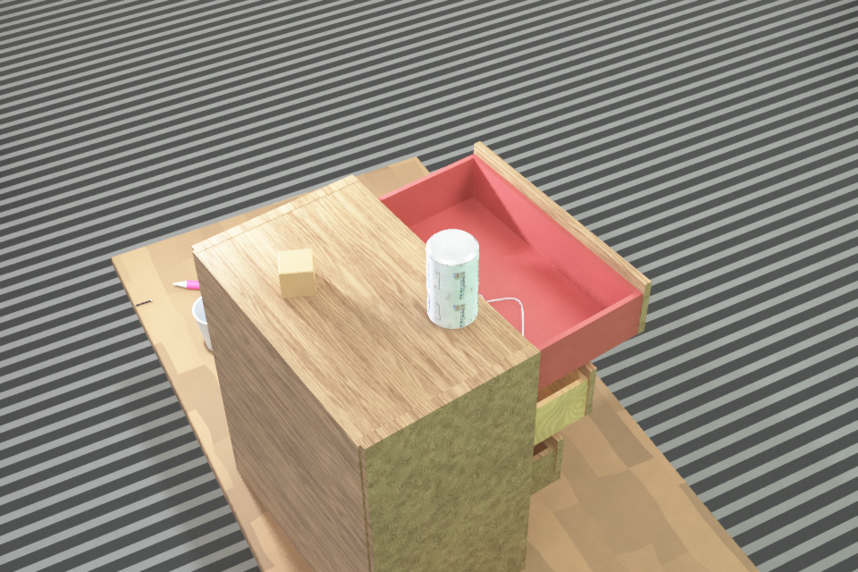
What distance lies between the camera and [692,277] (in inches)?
132.41

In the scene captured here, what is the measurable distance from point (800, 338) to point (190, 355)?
1702 mm

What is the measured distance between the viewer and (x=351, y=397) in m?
1.504

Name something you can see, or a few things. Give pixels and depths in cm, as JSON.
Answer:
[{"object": "cube", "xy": [297, 273], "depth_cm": 160.0}]

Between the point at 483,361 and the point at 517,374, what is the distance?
47mm

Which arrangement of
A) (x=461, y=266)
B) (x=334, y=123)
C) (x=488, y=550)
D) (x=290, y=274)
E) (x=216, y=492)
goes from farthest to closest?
(x=334, y=123) → (x=216, y=492) → (x=488, y=550) → (x=290, y=274) → (x=461, y=266)

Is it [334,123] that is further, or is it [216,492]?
[334,123]

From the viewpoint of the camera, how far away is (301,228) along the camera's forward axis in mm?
1731

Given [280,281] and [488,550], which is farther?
[488,550]

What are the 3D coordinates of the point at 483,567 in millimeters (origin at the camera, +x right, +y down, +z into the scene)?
(80, 417, 1810)

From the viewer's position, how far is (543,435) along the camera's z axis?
174.7 cm

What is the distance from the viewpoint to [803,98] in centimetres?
395.1

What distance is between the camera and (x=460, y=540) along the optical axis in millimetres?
1720

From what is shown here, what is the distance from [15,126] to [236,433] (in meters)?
2.337

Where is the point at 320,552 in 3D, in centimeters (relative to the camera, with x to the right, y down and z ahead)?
(-16.1, 39.6, 181.3)

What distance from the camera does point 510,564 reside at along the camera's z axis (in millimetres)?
1861

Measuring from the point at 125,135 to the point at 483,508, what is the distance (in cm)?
252.2

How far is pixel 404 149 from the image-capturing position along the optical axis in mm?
3792
